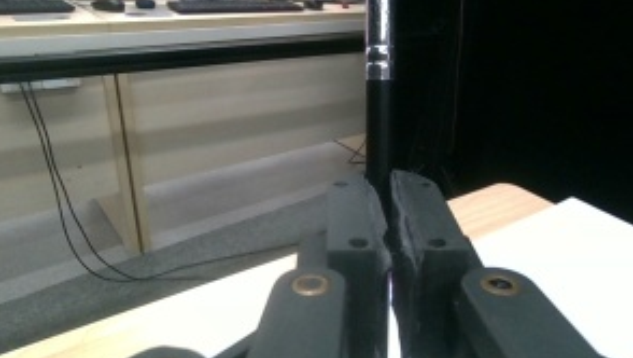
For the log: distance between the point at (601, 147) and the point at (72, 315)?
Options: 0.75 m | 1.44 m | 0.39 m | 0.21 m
1.44 m
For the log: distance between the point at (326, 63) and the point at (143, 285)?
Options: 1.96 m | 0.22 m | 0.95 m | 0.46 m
0.95 m
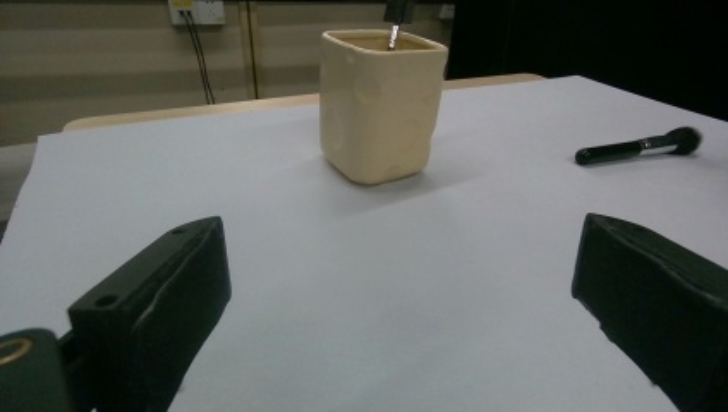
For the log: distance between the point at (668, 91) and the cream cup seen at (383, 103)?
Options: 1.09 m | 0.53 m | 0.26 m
1.09 m
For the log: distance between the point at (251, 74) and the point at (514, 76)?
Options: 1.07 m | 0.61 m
1.07 m
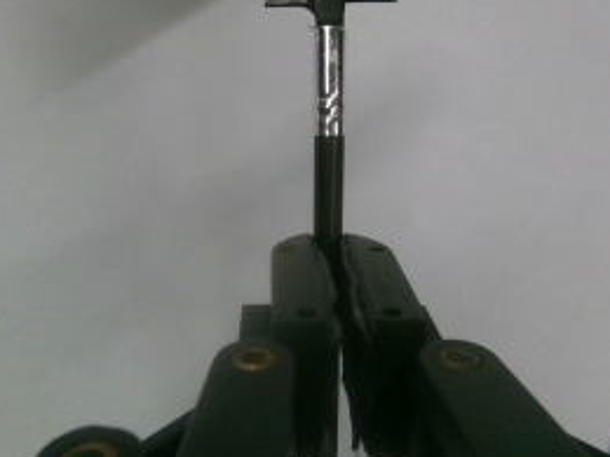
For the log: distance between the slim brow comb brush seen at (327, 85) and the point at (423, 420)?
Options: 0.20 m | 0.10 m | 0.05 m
0.05 m
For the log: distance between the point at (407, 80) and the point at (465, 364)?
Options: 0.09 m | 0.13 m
0.13 m
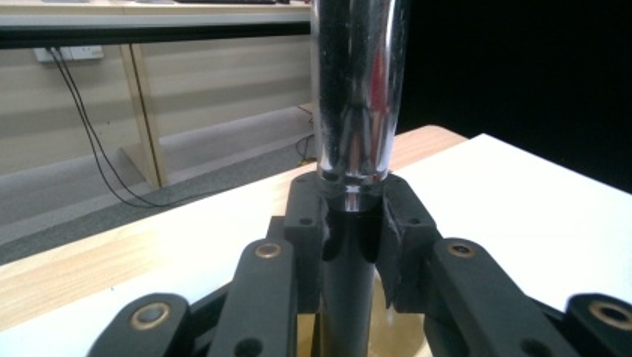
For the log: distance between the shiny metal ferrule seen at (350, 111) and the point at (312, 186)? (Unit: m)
0.03 m
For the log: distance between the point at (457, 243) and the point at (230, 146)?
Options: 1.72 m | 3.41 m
1.72 m
